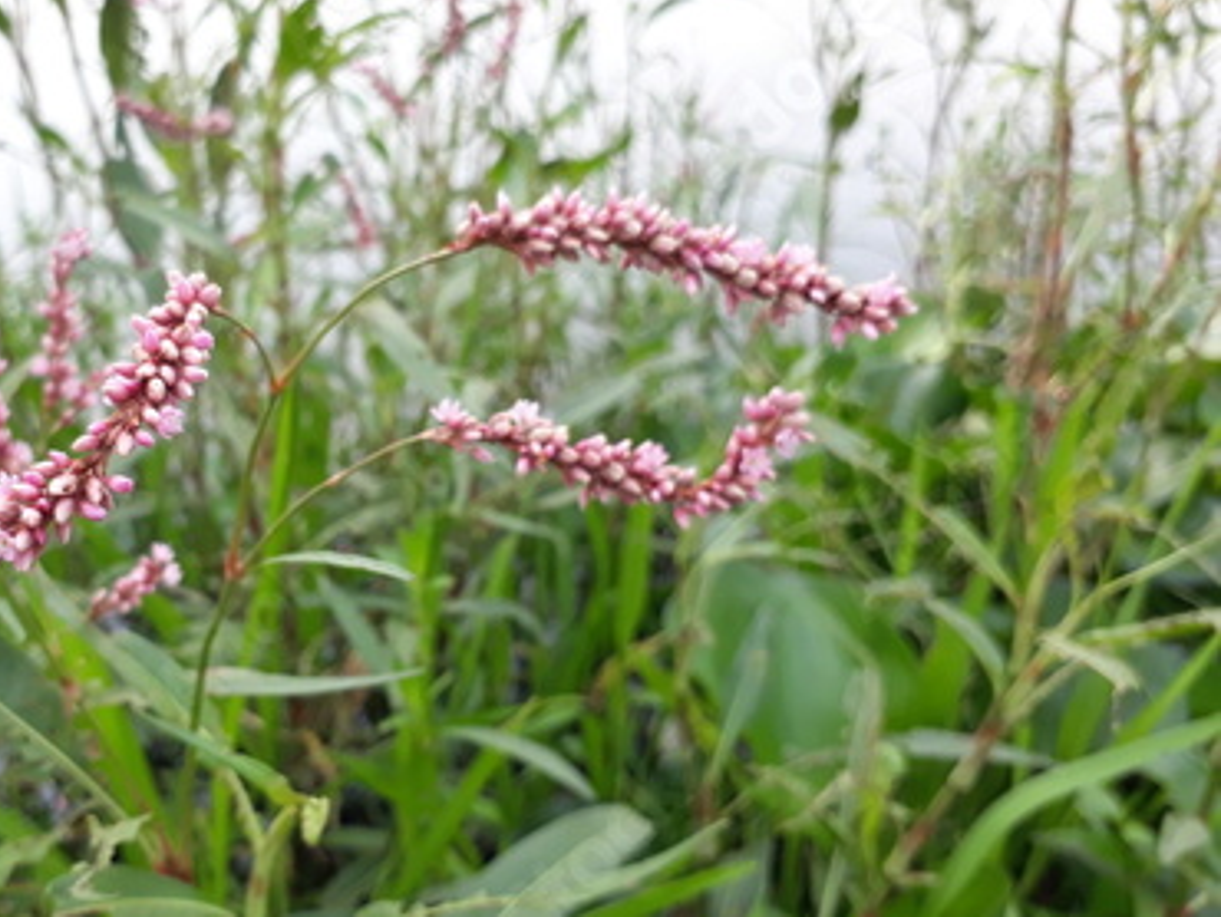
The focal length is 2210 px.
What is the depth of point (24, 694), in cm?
32.8
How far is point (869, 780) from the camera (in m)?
0.383
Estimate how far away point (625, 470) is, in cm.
31.0
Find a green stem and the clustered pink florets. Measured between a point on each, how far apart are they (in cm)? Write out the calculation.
Green stem: pixel (354, 305), depth ≈ 30.1 cm
Clustered pink florets: pixel (684, 258), depth ≈ 30.3 cm
Offset in the image plane ≈ 4.6 cm
Depth offset = 30.3 - 30.1 = 0.2 cm
Distance = √(offset in the image plane² + depth offset²) = √(4.6² + 0.2²) = 4.6 cm
